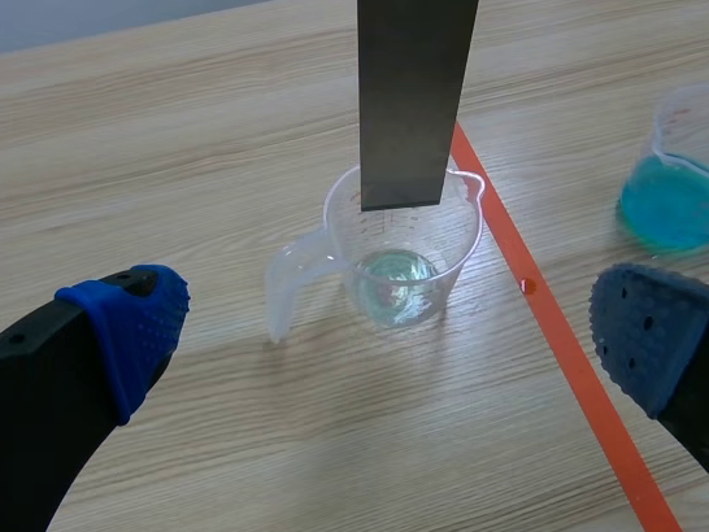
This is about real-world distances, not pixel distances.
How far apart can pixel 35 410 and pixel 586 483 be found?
314 millimetres

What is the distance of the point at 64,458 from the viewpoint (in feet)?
0.257

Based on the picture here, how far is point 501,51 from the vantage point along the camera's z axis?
0.506 m

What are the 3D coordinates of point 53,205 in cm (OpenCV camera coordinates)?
(-25.3, -5.1, 42.4)

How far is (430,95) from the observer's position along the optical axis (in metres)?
0.182

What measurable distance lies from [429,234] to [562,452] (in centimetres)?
16.4

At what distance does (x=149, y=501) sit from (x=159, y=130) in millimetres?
316

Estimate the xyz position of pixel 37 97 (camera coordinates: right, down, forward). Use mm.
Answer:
(-312, -166, 493)

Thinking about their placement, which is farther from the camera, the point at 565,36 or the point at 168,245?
the point at 565,36

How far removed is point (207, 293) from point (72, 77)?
0.305 metres

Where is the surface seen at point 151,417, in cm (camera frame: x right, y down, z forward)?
(-13.3, 9.9, 33.1)

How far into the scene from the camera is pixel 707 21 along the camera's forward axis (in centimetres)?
52.1

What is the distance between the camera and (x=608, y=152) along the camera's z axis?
0.433 meters

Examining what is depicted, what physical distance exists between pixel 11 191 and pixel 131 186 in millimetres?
107

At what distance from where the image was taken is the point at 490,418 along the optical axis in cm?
32.3

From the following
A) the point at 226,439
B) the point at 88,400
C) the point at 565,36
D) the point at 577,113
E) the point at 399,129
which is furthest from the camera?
the point at 565,36

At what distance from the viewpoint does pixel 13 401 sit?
0.068m

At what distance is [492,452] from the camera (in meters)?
0.313

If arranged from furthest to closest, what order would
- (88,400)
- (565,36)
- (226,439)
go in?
(565,36), (226,439), (88,400)

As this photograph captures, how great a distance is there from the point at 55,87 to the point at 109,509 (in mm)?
409

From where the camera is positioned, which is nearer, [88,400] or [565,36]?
[88,400]

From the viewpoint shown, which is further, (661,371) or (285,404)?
(285,404)

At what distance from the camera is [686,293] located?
0.080 metres
